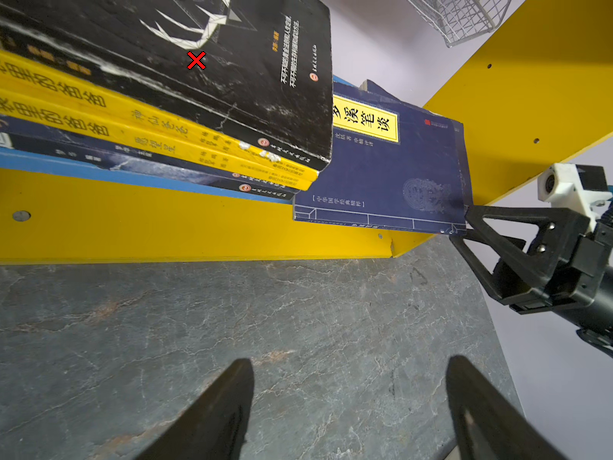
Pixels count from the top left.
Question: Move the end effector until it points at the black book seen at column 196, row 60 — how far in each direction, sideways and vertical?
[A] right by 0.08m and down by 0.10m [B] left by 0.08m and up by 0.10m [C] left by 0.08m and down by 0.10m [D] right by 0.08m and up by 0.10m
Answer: [B]

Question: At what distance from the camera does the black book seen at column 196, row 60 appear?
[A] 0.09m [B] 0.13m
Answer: [B]

